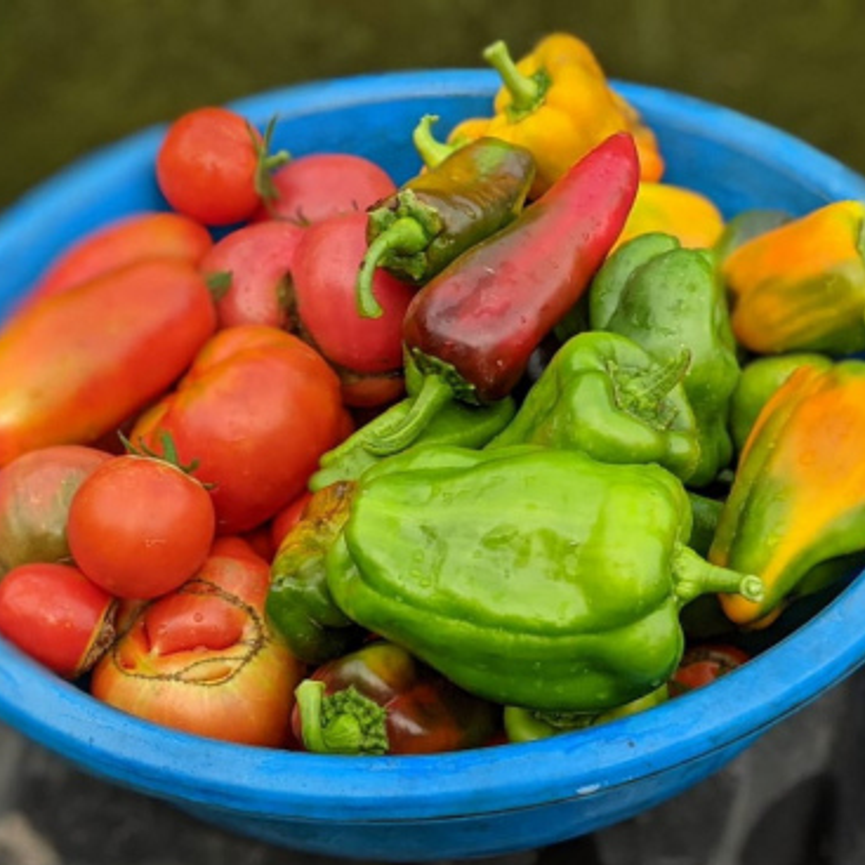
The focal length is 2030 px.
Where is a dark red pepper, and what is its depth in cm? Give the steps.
Pixel: (512, 288)
Opposite edges: (371, 451), (635, 144)
Span in pixels = sqrt((635 - 371)**2 + (451 - 144)**2) = 405 px
Physical span ~ 12.8 cm
Distance = focal length * physical span / span in pixels = 2030 * 12.8 / 405 = 64.2 cm
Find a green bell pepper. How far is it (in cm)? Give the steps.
Pixel: (526, 571)
Opposite edges: (338, 543), (753, 595)
Span in pixels = sqrt((753 - 338)**2 + (595 - 543)**2) = 418 px
Physical span ~ 12.1 cm
Distance = focal length * physical span / span in pixels = 2030 * 12.1 / 418 = 58.8 cm
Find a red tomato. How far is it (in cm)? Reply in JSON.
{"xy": [81, 361], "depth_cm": 69.6}
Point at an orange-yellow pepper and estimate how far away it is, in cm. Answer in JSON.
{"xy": [821, 479], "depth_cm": 63.6}
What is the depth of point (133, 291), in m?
0.704
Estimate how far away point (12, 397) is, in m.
0.697
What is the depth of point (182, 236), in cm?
75.1
